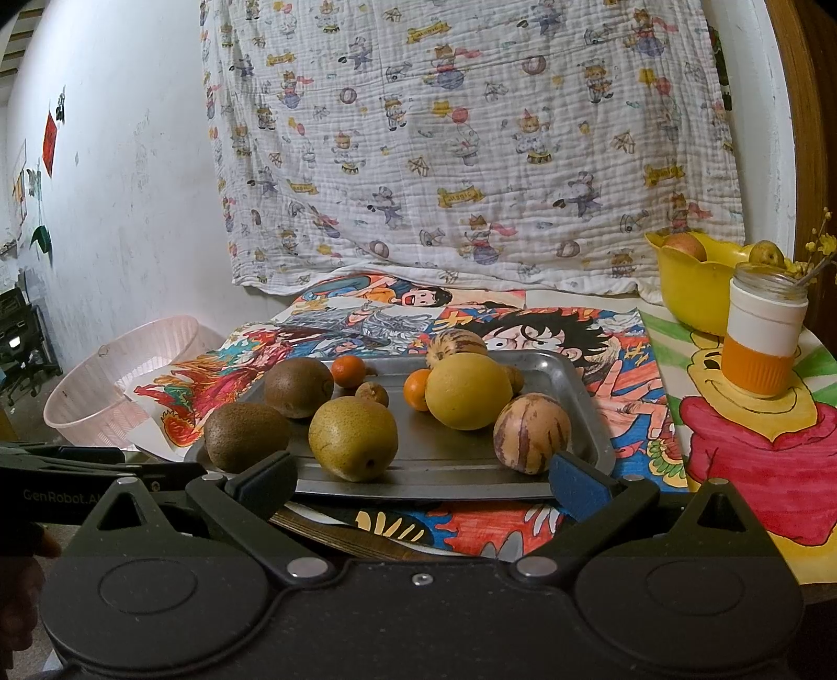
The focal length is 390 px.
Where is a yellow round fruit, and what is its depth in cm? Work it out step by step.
Location: (469, 388)
Opposite edges: (443, 424), (490, 358)
Size in the image = sqrt((490 - 443)^2 + (424 - 358)^2) = 81 px
Real size: about 5.7 cm
Depth = focal length * real size / size in the image = 390 * 5.7 / 81 = 27.4 cm
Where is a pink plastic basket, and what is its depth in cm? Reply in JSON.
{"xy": [88, 407], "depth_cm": 86.5}
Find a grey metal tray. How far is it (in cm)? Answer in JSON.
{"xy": [440, 463], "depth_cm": 25.5}
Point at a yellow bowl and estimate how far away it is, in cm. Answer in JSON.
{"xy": [696, 289], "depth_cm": 34.8}
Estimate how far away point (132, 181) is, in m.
0.910
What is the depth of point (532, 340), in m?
0.418
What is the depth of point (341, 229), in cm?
67.3
